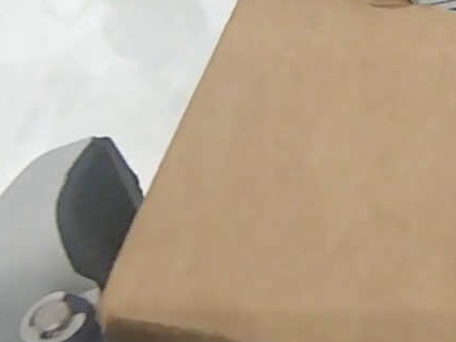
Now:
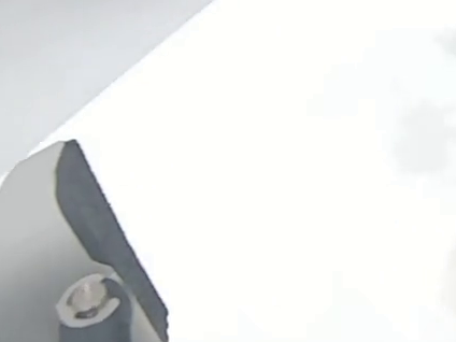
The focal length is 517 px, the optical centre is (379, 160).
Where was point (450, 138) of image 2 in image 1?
[144, 54]
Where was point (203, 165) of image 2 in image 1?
out of view
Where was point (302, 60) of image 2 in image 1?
out of view
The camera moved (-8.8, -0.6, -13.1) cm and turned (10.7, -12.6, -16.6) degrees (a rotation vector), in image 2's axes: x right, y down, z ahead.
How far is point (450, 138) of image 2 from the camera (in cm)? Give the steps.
Match in image 1: (144, 54)
Lens distortion: small
With the camera's turn undone = (144, 54) rotated by (-10.7, 12.6, 16.6) degrees = (296, 113)
Disparity in x = 296 − 450 = -154 px
Pixels from centre = 296 − 379 = -83 px
Depth = (focal length × move right − pixels from centre × move ahead) / disparity = (517 × (-8.8) − (-83) × (-13.1)) / (-154) = (-4549.6 − 1087.3) / (-154) = -5636.9 / (-154) = 36.6 cm
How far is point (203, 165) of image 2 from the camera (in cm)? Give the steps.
Match in image 1: out of view, so can't triangulate
Depth by eye ≈ 33.5 cm
